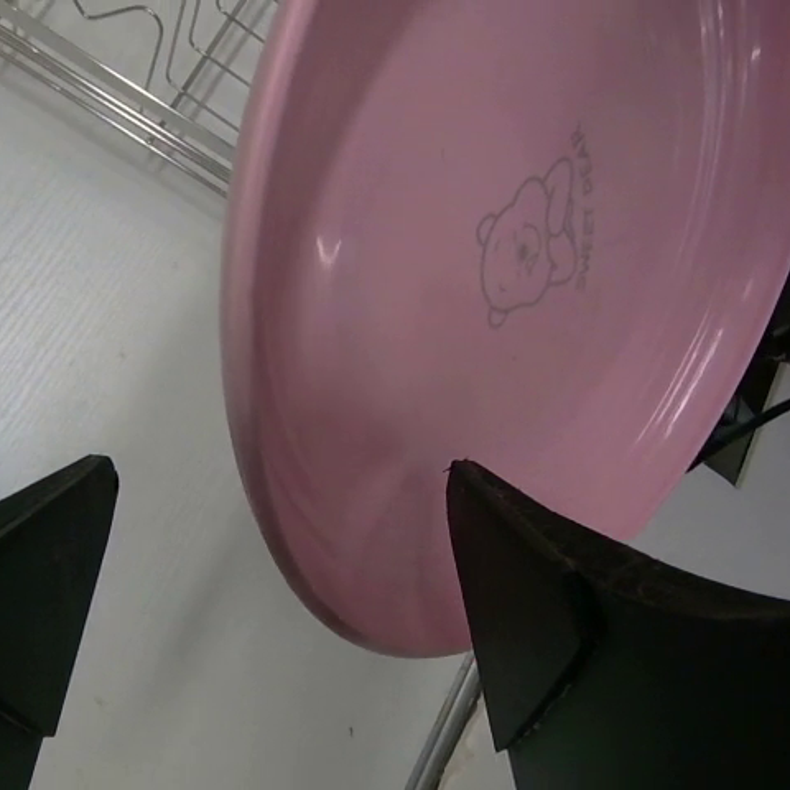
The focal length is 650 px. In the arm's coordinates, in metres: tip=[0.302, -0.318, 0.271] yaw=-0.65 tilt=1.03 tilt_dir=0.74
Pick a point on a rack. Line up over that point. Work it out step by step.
Rack: at (160, 69)
Where the gripper would land: (277, 473)
Offset right in the picture ≈ -0.018 m
Offset up in the picture ≈ 0.260 m
Picture right, in the arm's axes = (cos(yaw), sin(yaw)) = (cos(-0.65), sin(-0.65)) = (0.796, -0.605)
Picture up, in the arm's axes = (-sin(yaw), cos(yaw)) = (0.605, 0.796)
Move = offset right * picture right + offset up * picture up = -0.018 * (0.796, -0.605) + 0.260 * (0.605, 0.796) = (0.143, 0.218) m
Goal = tip + move = (0.302, -0.318) + (0.143, 0.218) = (0.445, -0.100) m
Length of the move = sqrt(0.143^2 + 0.218^2) = 0.261 m
Already lined up (within 0.02 m)? 0.261 >= 0.02, so no
